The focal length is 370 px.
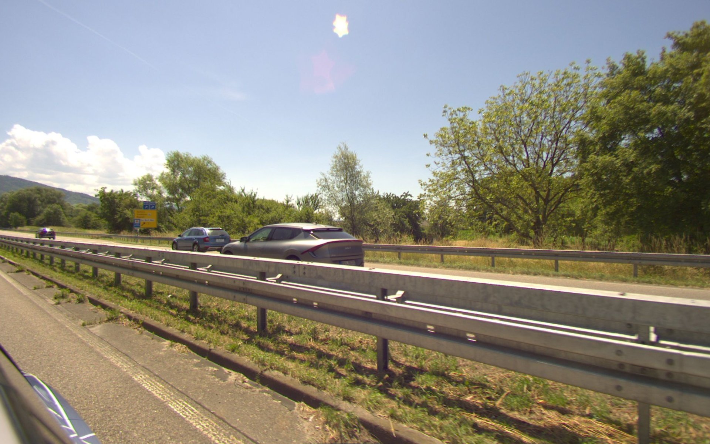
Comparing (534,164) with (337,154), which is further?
(337,154)

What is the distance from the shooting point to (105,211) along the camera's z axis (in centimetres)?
6048

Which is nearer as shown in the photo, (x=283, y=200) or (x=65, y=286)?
(x=65, y=286)

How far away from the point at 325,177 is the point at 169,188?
3418 centimetres

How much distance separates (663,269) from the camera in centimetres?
1157

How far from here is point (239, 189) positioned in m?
32.2

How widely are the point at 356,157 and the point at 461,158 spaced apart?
6804mm

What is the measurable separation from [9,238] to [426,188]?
2615cm

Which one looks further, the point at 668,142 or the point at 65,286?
the point at 668,142

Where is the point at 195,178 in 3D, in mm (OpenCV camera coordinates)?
(-20503, -5419, 49119)

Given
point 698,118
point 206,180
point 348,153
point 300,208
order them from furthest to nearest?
point 206,180
point 300,208
point 348,153
point 698,118

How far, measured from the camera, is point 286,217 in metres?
27.8

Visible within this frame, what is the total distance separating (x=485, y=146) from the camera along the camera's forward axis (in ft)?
69.4

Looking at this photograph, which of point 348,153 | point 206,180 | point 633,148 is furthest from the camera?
point 206,180

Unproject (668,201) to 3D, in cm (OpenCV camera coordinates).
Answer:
(1044, -61, 1207)

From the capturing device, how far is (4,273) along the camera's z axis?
12.2m

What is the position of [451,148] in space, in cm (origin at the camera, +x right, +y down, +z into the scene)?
(602, -417, 2179)

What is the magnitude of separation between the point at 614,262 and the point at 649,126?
5.90 meters

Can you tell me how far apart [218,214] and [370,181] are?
16090 millimetres

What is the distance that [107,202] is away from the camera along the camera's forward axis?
2403 inches

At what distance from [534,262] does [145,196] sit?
168 feet

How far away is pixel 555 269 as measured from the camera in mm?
11635

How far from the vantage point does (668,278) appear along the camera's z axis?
383 inches
